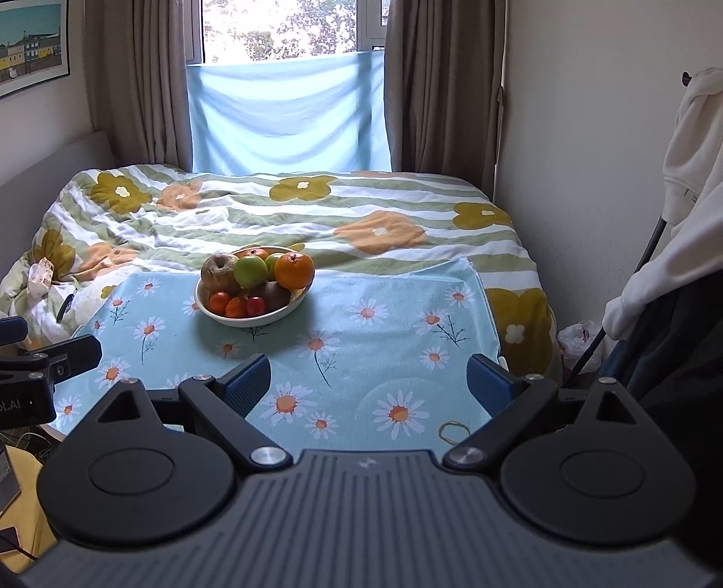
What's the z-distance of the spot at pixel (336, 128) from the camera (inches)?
Seen from the camera, the spot at pixel (336, 128) lies at a depth of 65.8 inches.
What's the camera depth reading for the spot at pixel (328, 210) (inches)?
Relative to the camera, the spot at pixel (328, 210) sits at a depth of 47.7 inches.
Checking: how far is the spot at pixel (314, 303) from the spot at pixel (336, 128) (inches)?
The straight-line distance between the spot at pixel (314, 303) and the spot at pixel (336, 128) is 55.7 inches.
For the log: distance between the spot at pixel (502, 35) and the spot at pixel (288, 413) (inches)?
The actual distance between the spot at pixel (502, 35) and the spot at pixel (288, 413) is close to 65.3 inches.
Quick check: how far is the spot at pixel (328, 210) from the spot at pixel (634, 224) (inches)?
The distance of the spot at pixel (328, 210) from the spot at pixel (634, 224) is about 39.1 inches.
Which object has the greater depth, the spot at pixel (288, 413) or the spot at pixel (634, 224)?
Given the spot at pixel (288, 413) and the spot at pixel (634, 224), the farther one from the lens is the spot at pixel (634, 224).
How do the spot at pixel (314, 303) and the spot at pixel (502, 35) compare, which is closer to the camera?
Of the two, the spot at pixel (314, 303) and the spot at pixel (502, 35), the one nearest the camera is the spot at pixel (314, 303).
